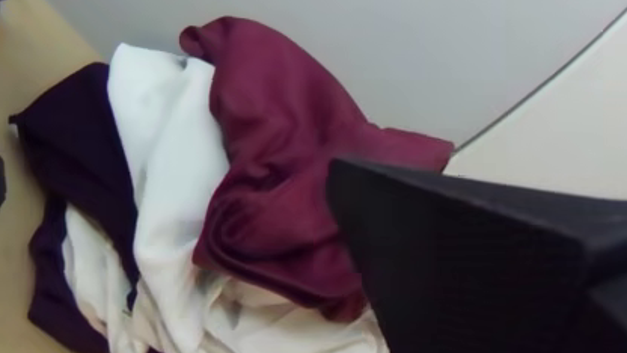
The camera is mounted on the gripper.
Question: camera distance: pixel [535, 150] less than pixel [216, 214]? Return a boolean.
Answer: False

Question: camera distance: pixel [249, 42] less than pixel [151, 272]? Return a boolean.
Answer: False

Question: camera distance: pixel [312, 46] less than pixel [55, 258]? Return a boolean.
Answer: False

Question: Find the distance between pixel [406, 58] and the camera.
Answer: 28.6 in.

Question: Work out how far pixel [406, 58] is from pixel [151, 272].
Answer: 22.1 in.

